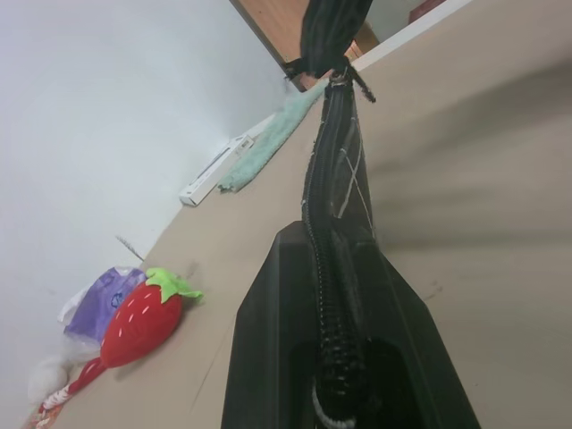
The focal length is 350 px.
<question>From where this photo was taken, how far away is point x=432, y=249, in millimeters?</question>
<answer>That's 216mm.</answer>
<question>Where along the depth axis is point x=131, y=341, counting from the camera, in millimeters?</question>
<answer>About 362mm from the camera.</answer>
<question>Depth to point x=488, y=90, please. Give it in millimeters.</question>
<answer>The depth is 290mm.</answer>
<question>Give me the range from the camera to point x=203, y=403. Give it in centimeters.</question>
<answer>Its depth is about 26.3cm.</answer>
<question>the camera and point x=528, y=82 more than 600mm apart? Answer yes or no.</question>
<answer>no</answer>
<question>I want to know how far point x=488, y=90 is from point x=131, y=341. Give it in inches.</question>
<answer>Close to 16.2in.</answer>
